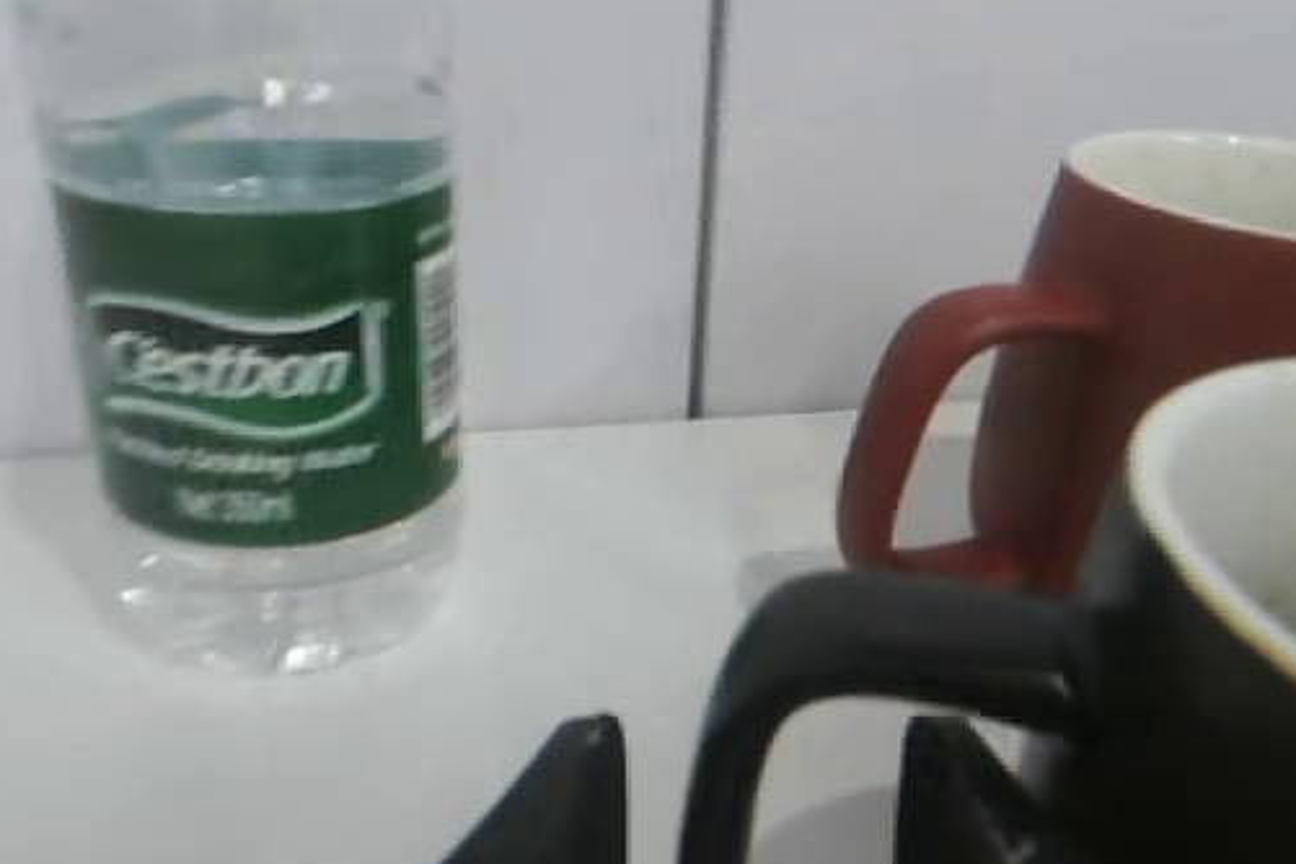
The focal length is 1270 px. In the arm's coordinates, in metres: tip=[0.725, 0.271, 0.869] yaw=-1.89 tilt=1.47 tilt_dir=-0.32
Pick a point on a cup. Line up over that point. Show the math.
Cup: pixel (1193, 257)
Going straight down, the gripper lands at: (756, 800)
Gap right in the image ≈ 0.064 m
Gap up in the image ≈ 0.095 m
Image right, in the arm's axes = (cos(yaw), sin(yaw)) = (cos(-1.89), sin(-1.89)) = (-0.314, -0.949)
Image up, in the arm's axes = (-sin(yaw), cos(yaw)) = (0.949, -0.314)
Move = gap right × image right + gap up × image up = 0.064 × (-0.314, -0.949) + 0.095 × (0.949, -0.314) = (0.070, -0.091) m
Target = tip + move = (0.725, 0.271) + (0.070, -0.091) = (0.795, 0.180) m
Length of the move = √(0.070² + (-0.091)²) = 0.115 m
Lined up before the move (within 0.02 m)? 0.115 ≥ 0.02, so no
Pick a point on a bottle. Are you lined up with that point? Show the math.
Bottle: pixel (234, 50)
Going straight down, the gripper lands at: (756, 800)
Gap right in the image ≈ -0.075 m
Gap up in the image ≈ 0.088 m
Image right, in the arm's axes = (cos(yaw), sin(yaw)) = (cos(-1.89), sin(-1.89)) = (-0.314, -0.949)
Image up, in the arm's axes = (-sin(yaw), cos(yaw)) = (0.949, -0.314)
Move = gap right × image right + gap up × image up = -0.075 × (-0.314, -0.949) + 0.088 × (0.949, -0.314) = (0.107, 0.044) m
Target = tip + move = (0.725, 0.271) + (0.107, 0.044) = (0.832, 0.315) m
Length of the move = √(0.107² + 0.044²) = 0.116 m
Lined up (within 0.02 m)? 0.116 ≥ 0.02, so no
